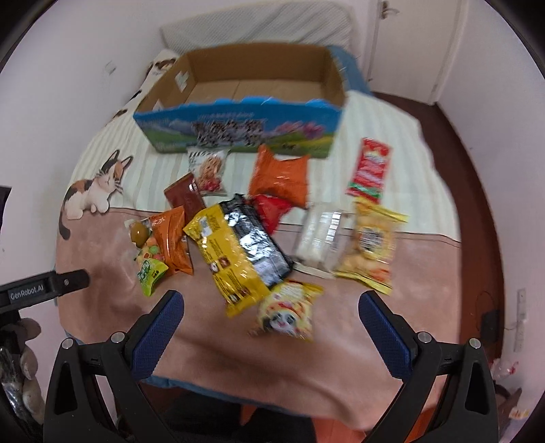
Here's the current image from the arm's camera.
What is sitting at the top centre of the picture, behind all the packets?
An open cardboard box
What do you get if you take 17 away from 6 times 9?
37
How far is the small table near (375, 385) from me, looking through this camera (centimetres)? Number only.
21.7
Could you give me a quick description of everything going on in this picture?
An assortment of colourful packets lies spread out on a bed with a pale striped cover that has a cat printed on it. An open cardboard box with blue sides sits behind them, and dark gripper parts reach in from the bottom and left edges.
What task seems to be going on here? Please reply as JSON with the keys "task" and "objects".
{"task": "probably picking up packets and putting them in the open box", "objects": ["packets", "cardboard box"]}
